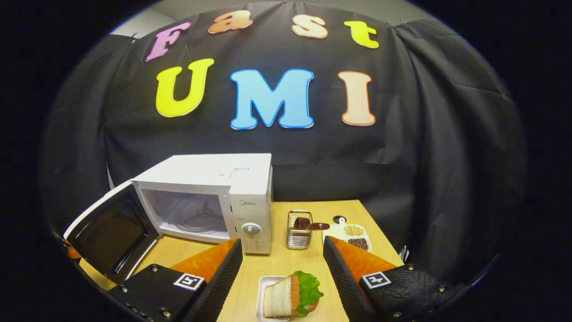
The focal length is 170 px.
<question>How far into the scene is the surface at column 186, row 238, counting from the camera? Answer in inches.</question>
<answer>17.4 inches</answer>
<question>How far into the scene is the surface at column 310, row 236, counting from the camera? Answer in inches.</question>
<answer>17.1 inches</answer>
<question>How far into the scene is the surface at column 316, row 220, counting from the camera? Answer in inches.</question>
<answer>23.2 inches</answer>
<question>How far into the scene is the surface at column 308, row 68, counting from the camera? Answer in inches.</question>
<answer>24.1 inches</answer>
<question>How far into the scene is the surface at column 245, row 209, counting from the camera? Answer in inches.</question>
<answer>13.5 inches</answer>
